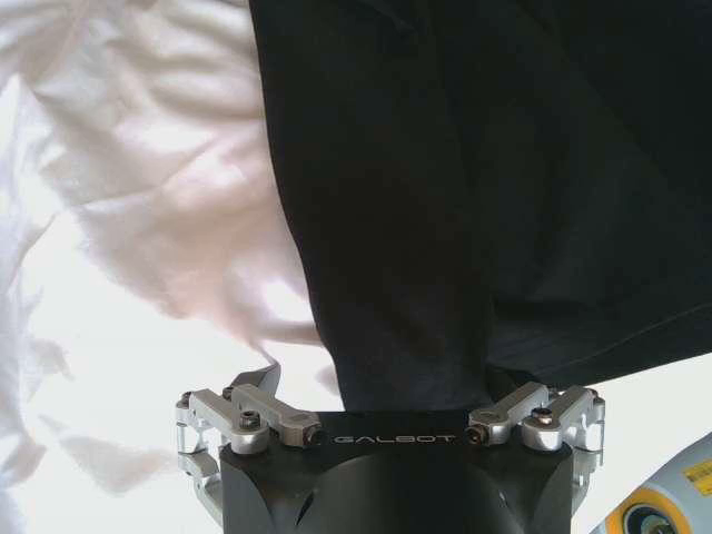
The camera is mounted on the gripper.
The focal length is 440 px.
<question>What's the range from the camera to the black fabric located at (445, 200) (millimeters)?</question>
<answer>232 mm</answer>
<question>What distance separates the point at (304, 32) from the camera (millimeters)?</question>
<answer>277 mm</answer>
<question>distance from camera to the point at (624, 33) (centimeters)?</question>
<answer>25.9 cm</answer>
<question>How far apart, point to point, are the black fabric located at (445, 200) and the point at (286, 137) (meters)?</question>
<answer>0.099 m</answer>
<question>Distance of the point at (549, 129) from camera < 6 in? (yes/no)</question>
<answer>no</answer>
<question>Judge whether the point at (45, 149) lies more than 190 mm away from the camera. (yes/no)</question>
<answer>yes</answer>
